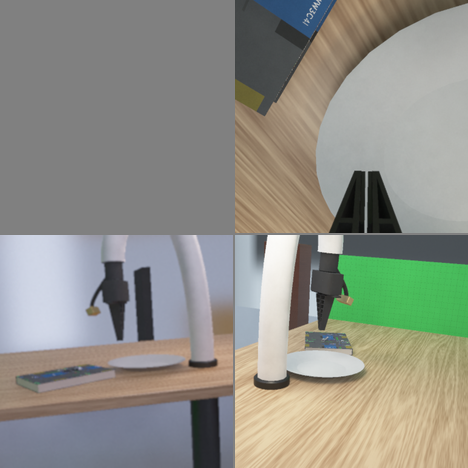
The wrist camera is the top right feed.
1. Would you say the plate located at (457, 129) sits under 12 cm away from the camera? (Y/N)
N
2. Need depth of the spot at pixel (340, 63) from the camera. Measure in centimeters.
approx. 18.5 cm
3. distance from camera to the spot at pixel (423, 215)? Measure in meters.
approx. 0.242 m
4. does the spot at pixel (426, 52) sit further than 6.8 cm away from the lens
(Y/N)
Y
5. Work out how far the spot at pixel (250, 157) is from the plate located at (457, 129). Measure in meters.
approx. 0.179 m
